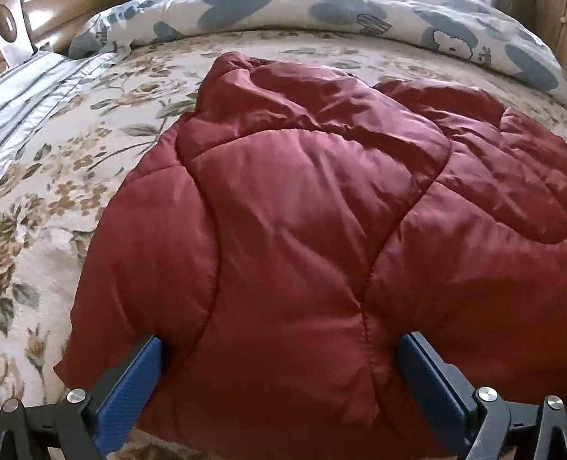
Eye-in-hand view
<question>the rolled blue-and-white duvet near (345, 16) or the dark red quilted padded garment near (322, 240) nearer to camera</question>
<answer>the dark red quilted padded garment</answer>
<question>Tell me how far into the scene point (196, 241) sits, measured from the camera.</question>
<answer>12.6cm</answer>
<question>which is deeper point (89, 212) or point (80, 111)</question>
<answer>point (80, 111)</answer>
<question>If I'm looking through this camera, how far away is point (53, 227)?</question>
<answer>27.8cm</answer>
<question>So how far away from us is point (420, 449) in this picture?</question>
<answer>8.9cm</answer>
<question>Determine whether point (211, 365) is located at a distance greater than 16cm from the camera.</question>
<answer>no</answer>
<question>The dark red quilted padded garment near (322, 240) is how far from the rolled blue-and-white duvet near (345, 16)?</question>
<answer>94.9cm</answer>
